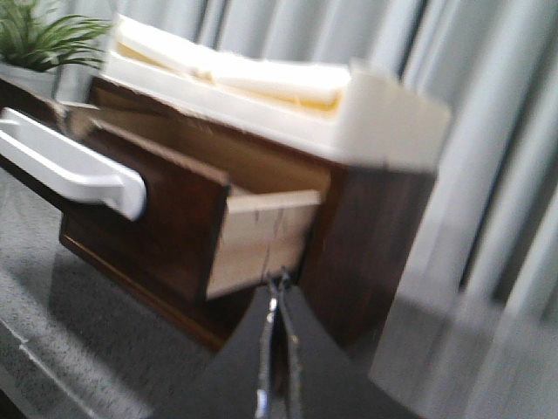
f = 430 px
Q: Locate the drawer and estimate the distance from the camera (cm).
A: (166, 227), 26 centimeters
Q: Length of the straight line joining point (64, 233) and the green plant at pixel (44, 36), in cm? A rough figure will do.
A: 77
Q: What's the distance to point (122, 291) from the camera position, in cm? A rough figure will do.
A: 46
